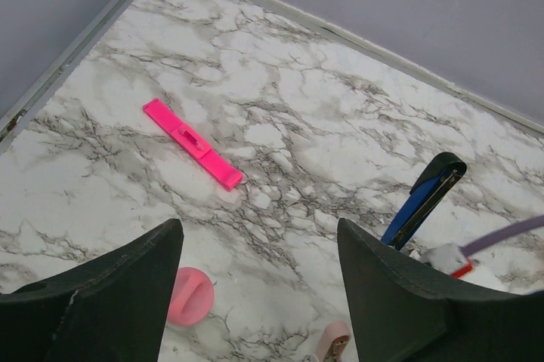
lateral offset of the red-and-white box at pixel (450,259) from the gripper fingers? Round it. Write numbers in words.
Right: thirteen centimetres
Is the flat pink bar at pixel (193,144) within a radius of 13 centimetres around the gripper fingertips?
No
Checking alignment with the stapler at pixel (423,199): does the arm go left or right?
Right
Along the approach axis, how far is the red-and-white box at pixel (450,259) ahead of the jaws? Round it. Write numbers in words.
Two centimetres
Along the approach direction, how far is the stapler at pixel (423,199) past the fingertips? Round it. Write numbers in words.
Thirteen centimetres
